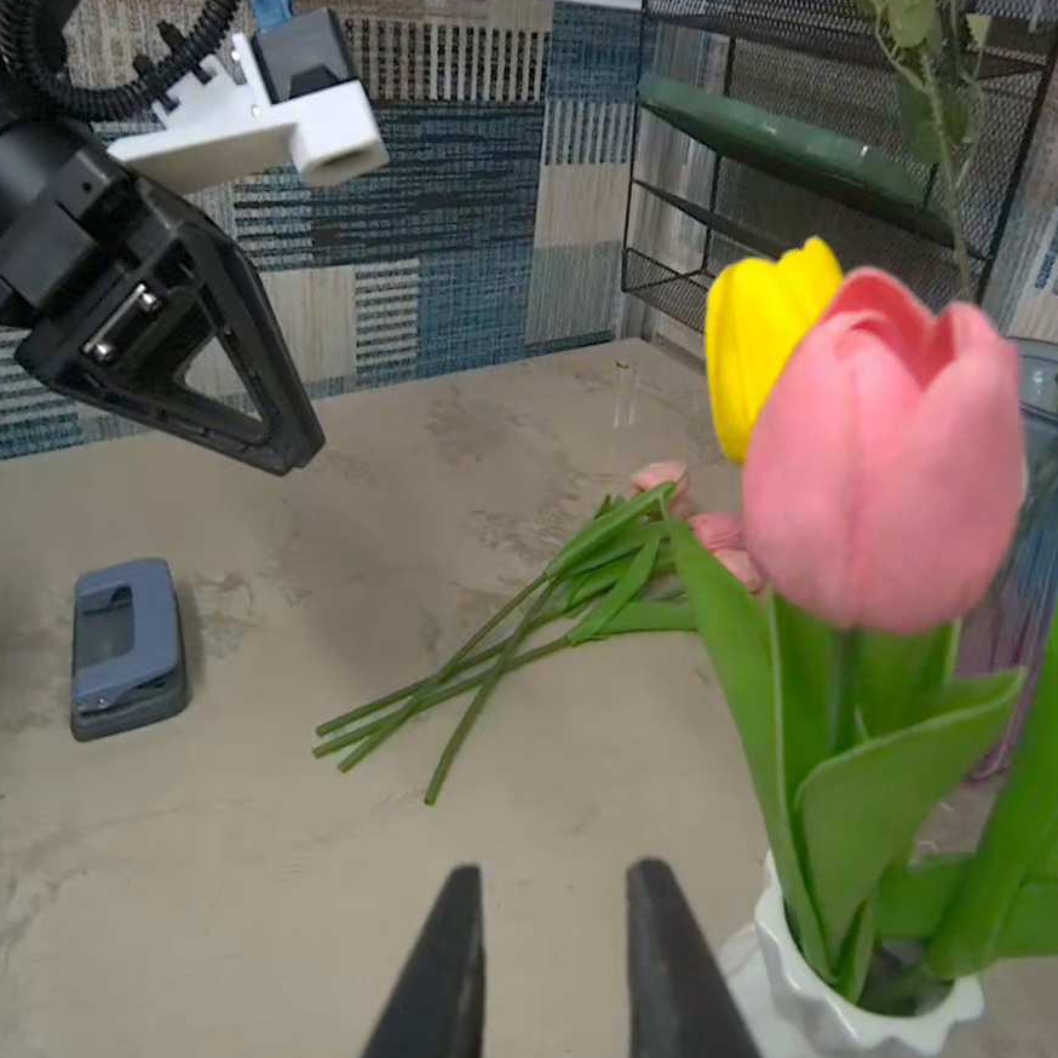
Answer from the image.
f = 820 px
Query: If objects in the photo were listed from top to bottom, which of the yellow tulip seen at (770, 298) or the pink tulip seen at (883, 479) would come later?
Result: the pink tulip
Query: Hit the yellow tulip seen at (770, 298) from its left side, as seen in the image: would it move toward the picture's middle?
Result: no
